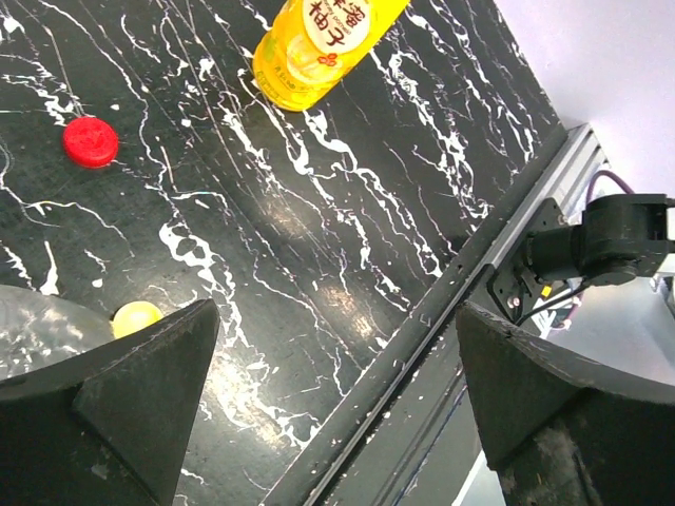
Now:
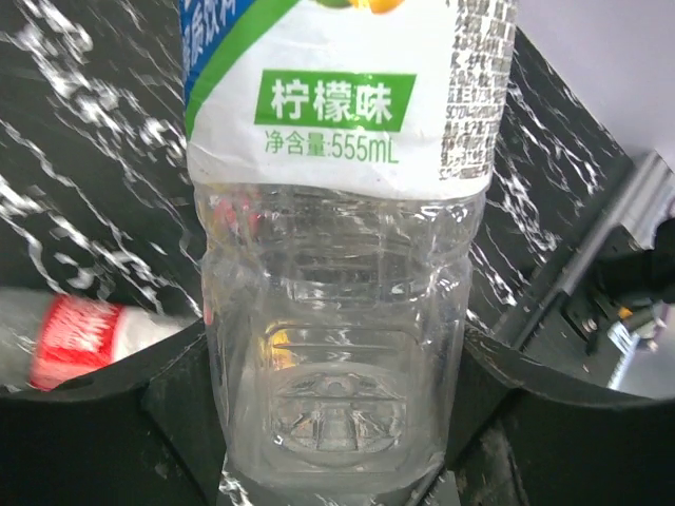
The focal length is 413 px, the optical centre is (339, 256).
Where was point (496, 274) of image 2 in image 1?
[423, 242]
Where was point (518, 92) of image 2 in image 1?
[465, 36]
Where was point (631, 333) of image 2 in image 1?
[549, 311]
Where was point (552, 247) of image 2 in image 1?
[483, 214]
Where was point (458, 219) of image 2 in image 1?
out of view
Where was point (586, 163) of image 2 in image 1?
[525, 128]
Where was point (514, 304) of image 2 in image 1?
[439, 275]
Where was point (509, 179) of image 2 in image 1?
[447, 135]
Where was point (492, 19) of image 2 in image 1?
out of view
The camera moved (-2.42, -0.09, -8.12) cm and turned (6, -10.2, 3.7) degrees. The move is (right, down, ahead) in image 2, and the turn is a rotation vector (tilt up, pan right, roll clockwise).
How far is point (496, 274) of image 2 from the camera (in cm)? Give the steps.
Match in image 1: (423, 242)
Lens distortion: small
With the camera's turn undone = (423, 242) rotated by (-6, 10.2, -3.7) degrees = (504, 278)
Disparity in x = 504 - 496 = 8 px, too small to triangulate
Estimated depth ~ 49.3 cm
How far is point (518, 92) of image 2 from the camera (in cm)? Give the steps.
Match in image 1: (465, 36)
Lens distortion: small
With the camera's turn undone = (465, 36) rotated by (-6, 10.2, -3.7) degrees = (528, 66)
Disparity in y = 66 - 92 = -26 px
Pixels from centre = 66 - 256 = -190 px
Depth = (focal length * move down - pixels from centre * move ahead) / disparity = (413 * (-0.09) - (-190) * (-8.12)) / (-26) = (-37.17 - 1542.8) / (-26) = -1579.97 / (-26) = 60.8 cm
